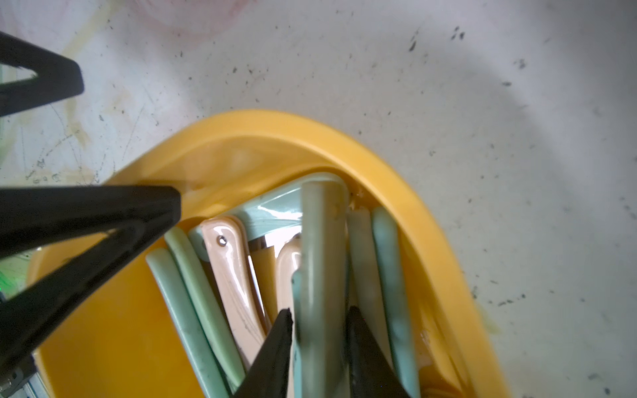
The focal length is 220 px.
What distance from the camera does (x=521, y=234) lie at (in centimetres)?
9.2

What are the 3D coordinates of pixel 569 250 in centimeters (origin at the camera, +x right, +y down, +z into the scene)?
(10.0, 2.0, 8.8)

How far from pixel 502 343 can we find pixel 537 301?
0.023 metres

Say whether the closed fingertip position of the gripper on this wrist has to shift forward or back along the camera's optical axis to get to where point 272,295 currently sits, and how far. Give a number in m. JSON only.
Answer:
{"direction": "forward", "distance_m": 0.021}

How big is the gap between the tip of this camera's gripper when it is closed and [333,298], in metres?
0.027

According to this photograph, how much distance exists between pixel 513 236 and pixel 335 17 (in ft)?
0.390

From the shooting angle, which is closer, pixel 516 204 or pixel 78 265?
pixel 78 265

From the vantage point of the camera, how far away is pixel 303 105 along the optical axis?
113mm

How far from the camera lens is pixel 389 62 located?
0.099 metres

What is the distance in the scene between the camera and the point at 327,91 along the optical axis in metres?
0.108

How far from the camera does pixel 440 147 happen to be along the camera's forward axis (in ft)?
0.318

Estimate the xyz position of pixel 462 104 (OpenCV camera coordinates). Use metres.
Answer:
(0.061, -0.035, 0.093)

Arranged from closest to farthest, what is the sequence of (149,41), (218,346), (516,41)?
(516,41) → (218,346) → (149,41)

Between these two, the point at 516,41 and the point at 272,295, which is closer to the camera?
the point at 516,41

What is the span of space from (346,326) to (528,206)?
86 millimetres

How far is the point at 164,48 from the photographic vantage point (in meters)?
0.135

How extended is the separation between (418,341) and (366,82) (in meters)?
0.114

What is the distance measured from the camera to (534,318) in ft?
0.308

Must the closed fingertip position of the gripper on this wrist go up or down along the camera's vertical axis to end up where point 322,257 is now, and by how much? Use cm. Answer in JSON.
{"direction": "up", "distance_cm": 3.2}

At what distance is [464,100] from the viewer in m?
0.092

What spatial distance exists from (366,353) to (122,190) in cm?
8.4

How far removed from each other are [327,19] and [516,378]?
6.87 inches

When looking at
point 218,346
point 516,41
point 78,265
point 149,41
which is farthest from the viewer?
point 149,41

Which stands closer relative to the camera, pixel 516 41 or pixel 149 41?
pixel 516 41

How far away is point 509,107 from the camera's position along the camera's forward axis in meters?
0.088

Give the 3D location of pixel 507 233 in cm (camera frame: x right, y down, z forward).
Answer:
(8.0, 1.5, 9.3)

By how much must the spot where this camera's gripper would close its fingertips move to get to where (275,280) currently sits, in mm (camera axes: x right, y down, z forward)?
(-20, -13, 11)
